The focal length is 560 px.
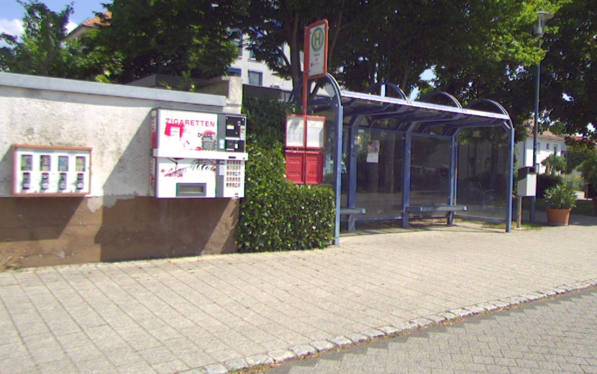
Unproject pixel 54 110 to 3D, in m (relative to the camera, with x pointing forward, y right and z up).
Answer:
(6.48, -2.63, 0.81)

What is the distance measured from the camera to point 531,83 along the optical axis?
51.2 ft

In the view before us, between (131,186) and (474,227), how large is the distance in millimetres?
7278

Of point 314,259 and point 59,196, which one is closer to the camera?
point 59,196

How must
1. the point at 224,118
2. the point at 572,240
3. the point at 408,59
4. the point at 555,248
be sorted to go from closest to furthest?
the point at 224,118 < the point at 555,248 < the point at 572,240 < the point at 408,59

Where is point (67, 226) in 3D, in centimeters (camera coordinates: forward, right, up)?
(657, -253, -42)

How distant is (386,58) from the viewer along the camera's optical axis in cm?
1274

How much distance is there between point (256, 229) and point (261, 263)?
834mm

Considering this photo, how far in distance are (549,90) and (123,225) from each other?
13217 mm

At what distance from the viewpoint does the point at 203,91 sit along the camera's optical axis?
321 inches

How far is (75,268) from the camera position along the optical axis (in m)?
6.33

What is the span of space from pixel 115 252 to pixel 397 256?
3.56 metres

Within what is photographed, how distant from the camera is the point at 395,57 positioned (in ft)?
42.9

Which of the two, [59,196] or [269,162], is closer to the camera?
[59,196]

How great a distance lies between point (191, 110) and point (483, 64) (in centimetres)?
1080

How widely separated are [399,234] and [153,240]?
14.7 feet

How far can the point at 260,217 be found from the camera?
25.3ft

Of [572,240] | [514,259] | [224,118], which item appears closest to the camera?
[224,118]

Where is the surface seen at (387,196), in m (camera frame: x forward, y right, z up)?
(13.23, 2.13, -0.21)

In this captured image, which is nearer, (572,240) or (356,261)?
(356,261)

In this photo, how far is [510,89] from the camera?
608 inches

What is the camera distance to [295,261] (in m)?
7.18

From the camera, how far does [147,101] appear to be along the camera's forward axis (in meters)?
6.99
